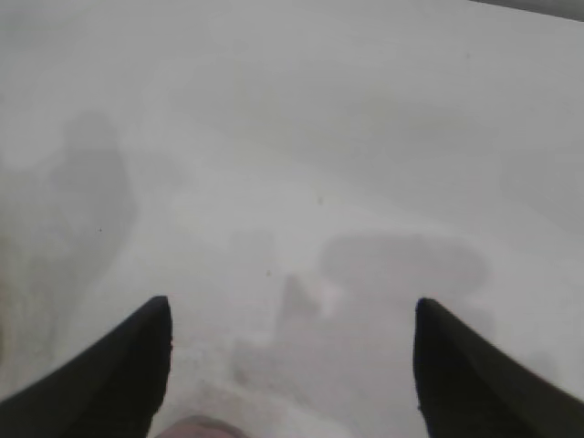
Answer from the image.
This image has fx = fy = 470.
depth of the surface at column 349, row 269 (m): 0.254
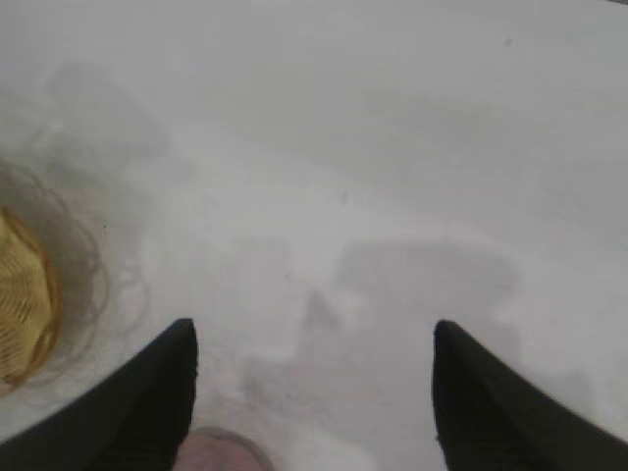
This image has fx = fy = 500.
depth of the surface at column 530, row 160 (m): 0.249
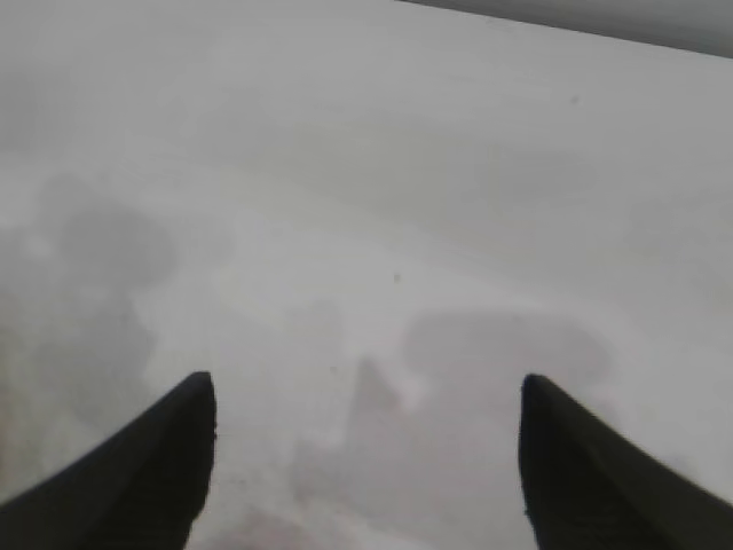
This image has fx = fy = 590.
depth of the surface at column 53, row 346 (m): 0.298
